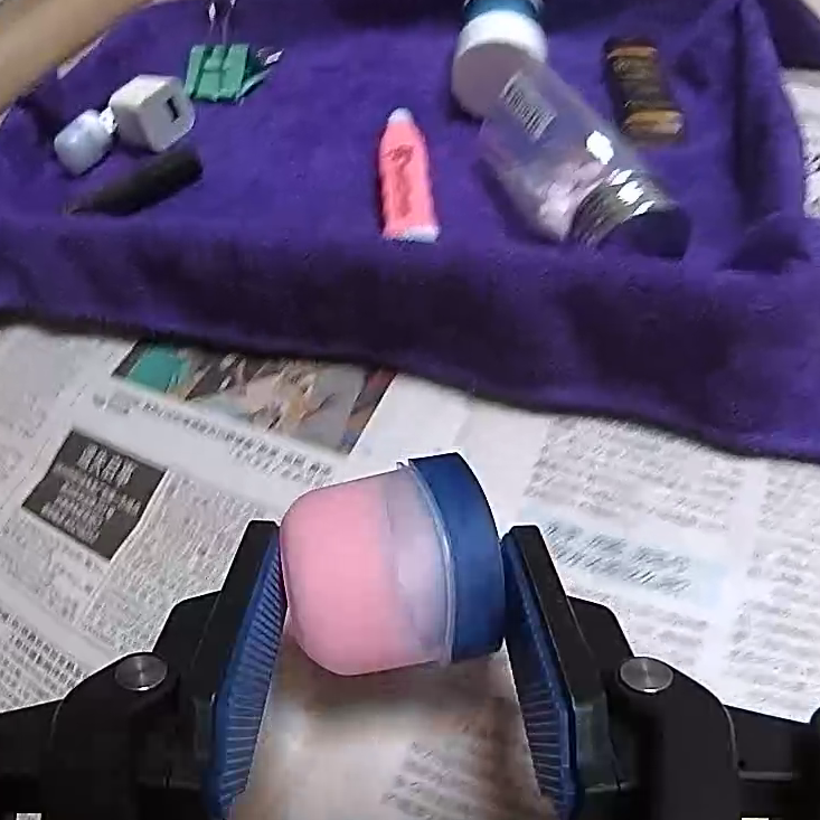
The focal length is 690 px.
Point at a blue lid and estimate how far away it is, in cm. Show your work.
Location: (456, 496)
Edge pixels: (444, 454), (486, 653)
Size in pixels = sqrt((486 - 444)^2 + (653 - 454)^2) = 203 px
Real size ≈ 3.5 cm
Depth = focal length * real size / size in pixels = 690 * 3.5 / 203 = 11.9 cm
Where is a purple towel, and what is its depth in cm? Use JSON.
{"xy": [767, 339], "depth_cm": 13.6}
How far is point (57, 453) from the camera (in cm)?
19.1
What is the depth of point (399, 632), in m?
0.104
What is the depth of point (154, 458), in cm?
18.3
